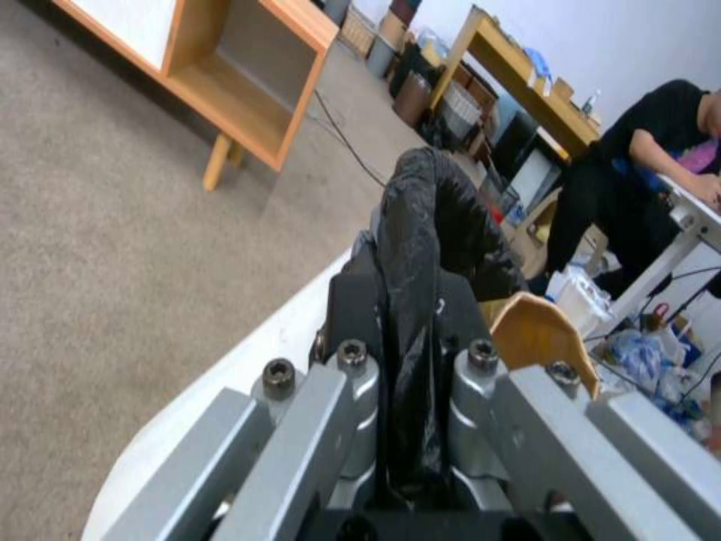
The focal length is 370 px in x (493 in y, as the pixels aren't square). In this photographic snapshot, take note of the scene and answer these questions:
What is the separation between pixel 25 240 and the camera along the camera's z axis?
0.590m

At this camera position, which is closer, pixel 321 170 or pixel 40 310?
pixel 40 310

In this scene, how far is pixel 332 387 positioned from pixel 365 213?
1.365m

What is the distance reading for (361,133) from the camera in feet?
6.565

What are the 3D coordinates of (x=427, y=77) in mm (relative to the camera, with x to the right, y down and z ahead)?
(523, -1132, 2901)

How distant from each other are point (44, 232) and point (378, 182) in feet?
4.204

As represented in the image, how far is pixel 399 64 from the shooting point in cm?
302.3

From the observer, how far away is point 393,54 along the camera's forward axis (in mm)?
3112

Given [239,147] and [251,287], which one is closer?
[251,287]

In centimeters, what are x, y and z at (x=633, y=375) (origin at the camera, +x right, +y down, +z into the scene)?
(147.4, 43.9, 198.1)

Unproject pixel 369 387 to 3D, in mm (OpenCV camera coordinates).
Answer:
(2, 20, 81)

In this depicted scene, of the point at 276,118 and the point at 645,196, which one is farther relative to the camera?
the point at 645,196

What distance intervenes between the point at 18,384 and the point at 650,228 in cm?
242.4

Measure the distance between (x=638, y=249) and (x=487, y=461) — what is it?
7.790 feet

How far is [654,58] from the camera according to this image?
3393 millimetres

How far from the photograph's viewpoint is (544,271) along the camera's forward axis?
2008 mm

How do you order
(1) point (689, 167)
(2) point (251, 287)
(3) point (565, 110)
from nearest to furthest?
(2) point (251, 287)
(1) point (689, 167)
(3) point (565, 110)

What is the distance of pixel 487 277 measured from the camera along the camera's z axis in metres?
0.226

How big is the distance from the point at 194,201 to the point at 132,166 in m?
0.139

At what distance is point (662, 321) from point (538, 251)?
1354 mm

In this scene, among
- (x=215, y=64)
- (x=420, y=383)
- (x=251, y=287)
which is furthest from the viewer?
(x=215, y=64)

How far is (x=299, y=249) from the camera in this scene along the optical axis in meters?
1.029

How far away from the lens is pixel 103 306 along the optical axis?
23.74 inches
